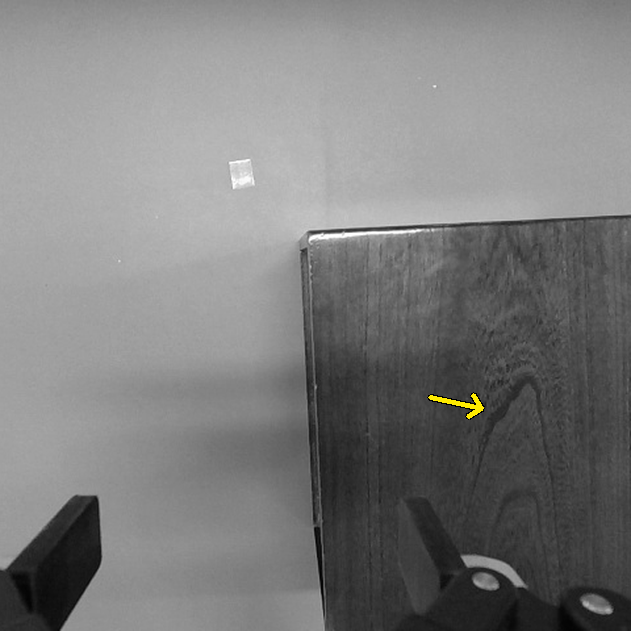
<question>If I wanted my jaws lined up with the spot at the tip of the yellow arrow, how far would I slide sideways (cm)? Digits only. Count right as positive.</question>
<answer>+15.7</answer>
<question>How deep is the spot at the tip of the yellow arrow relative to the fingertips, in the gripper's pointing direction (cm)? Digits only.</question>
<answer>21.1</answer>
